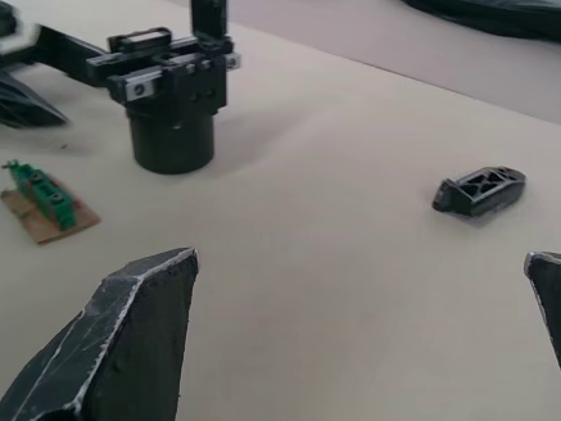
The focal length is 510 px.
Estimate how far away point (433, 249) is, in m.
0.257
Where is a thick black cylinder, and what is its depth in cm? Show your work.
Pixel: (166, 149)
Opposite edges: (134, 147), (213, 143)
Apparent span = √((213 − 134)² + (147 − 143)²) = 79 px
Actual span ≈ 4.4 cm
Depth = focal length × actual span ÷ apparent span = 510 × 4.4 ÷ 79 = 28.4 cm
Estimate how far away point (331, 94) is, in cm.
40.5
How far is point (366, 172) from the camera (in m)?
0.312
